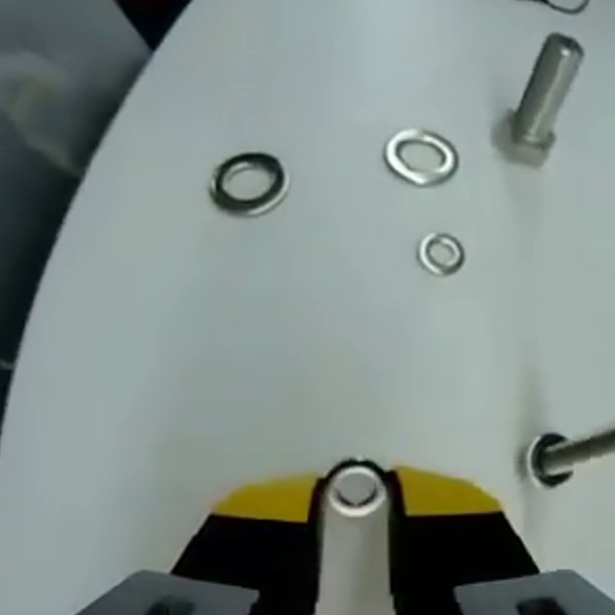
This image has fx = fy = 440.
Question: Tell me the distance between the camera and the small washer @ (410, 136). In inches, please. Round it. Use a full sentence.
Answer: From the lens, the small washer @ (410, 136) is about 8 inches away.

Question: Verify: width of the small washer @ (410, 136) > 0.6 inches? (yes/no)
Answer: Yes.

